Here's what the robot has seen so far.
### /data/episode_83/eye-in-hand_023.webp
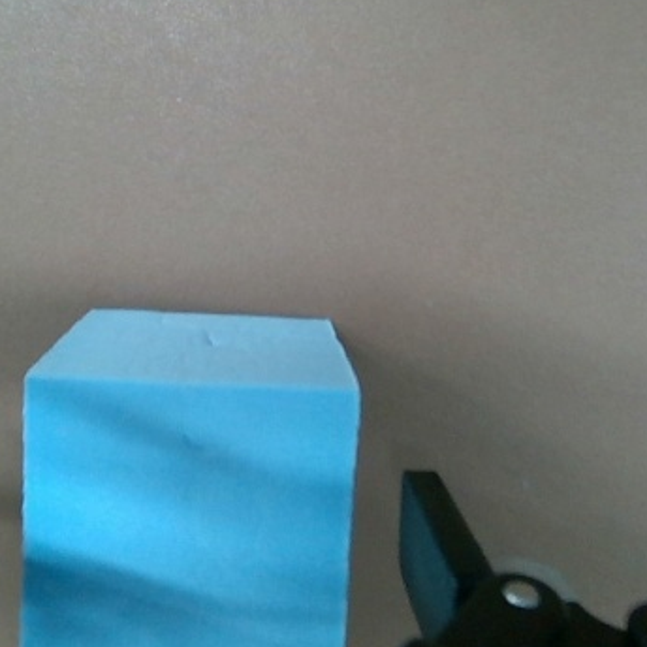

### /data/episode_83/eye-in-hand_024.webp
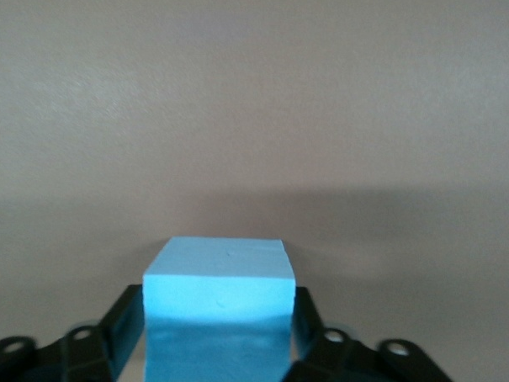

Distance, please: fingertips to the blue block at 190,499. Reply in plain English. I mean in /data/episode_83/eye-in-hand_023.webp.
The gap from the gripper tips to the blue block at 190,499 is around 3.6 centimeters.
